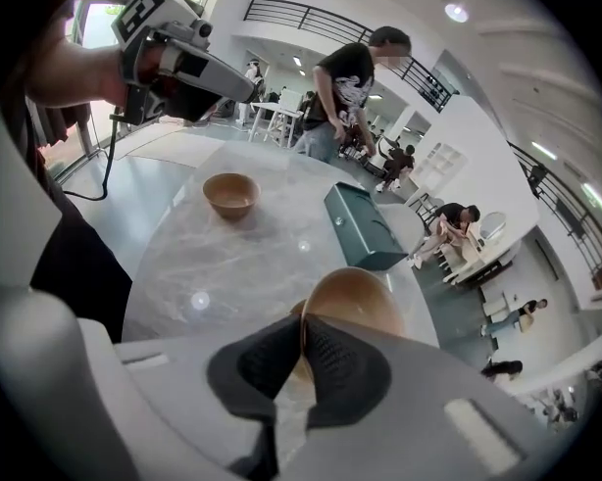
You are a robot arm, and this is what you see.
(1) What's the depth of pixel (259, 179) in this frame? Tell me briefly.
Solution: The picture puts pixel (259, 179) at a depth of 16.3 inches.
(2) What's the depth of pixel (352, 137) in this frame? Tell me briefly.
Solution: The picture puts pixel (352, 137) at a depth of 127.3 inches.
(3) What's the depth of pixel (235, 150) in this frame? Tell me briefly.
Solution: The picture puts pixel (235, 150) at a depth of 18.9 inches.
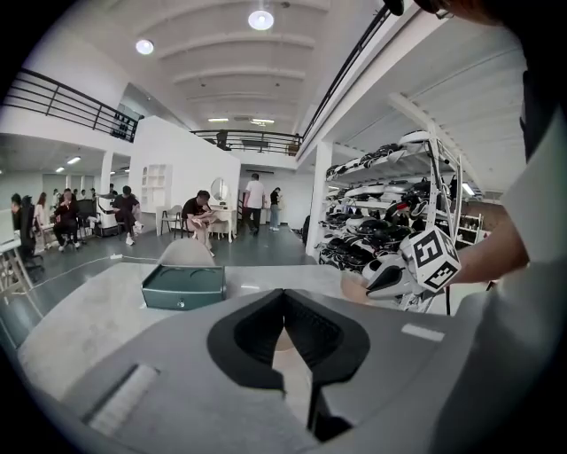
(4) What's the depth of pixel (183, 252) in this frame? Tell me briefly.
Solution: The picture puts pixel (183, 252) at a depth of 27.0 inches.
(5) What's the depth of pixel (190, 144) in this frame? Tell me briefly.
Solution: The picture puts pixel (190, 144) at a depth of 116.9 inches.
(6) What's the depth of pixel (225, 107) in this frame? Tell me briefly.
Solution: The picture puts pixel (225, 107) at a depth of 220.9 inches.
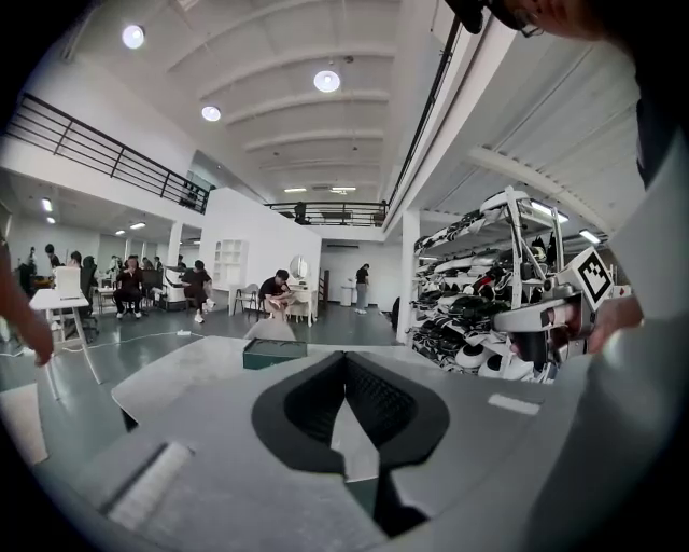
(7) What's the depth of pixel (436, 180) in this frame? Tell me briefly.
Solution: The picture puts pixel (436, 180) at a depth of 68.6 inches.
(8) What's the depth of pixel (462, 221) in this frame? Tell me briefly.
Solution: The picture puts pixel (462, 221) at a depth of 50.4 inches.
(9) What's the depth of pixel (360, 232) in this frame? Tell me briefly.
Solution: The picture puts pixel (360, 232) at a depth of 207.2 inches.
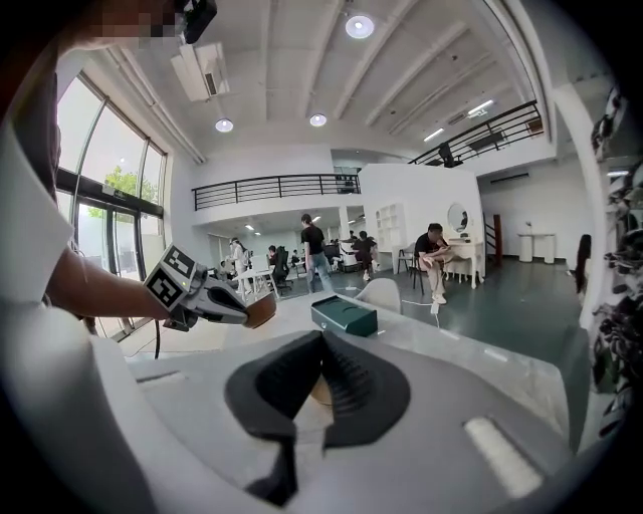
(10) What's the depth of pixel (264, 148) in this frame? Tell me briefly.
Solution: The picture puts pixel (264, 148) at a depth of 184.9 inches.
(11) What's the depth of pixel (400, 272) in this frame? Tell me briefly.
Solution: The picture puts pixel (400, 272) at a depth of 154.5 inches.
(12) What's the depth of pixel (231, 166) in this frame? Tell me briefly.
Solution: The picture puts pixel (231, 166) at a depth of 175.3 inches.
